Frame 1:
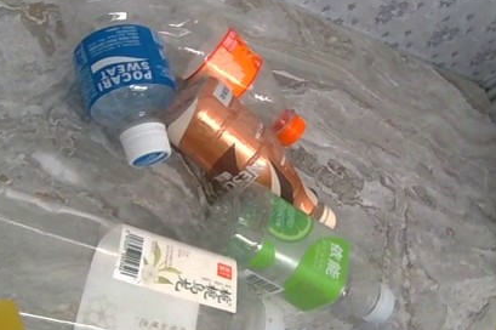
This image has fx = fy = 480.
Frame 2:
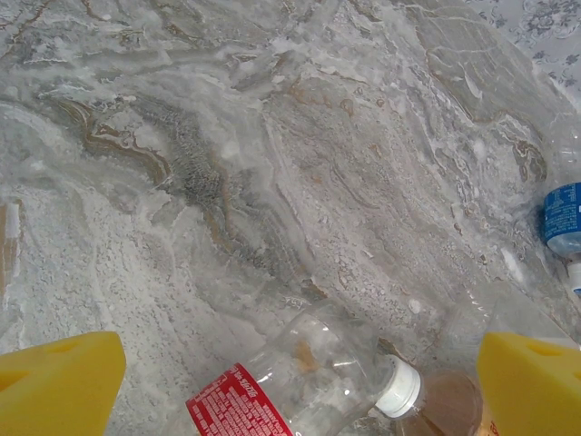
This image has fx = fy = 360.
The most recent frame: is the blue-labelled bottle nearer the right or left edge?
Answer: right
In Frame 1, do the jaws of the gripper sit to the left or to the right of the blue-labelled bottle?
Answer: right
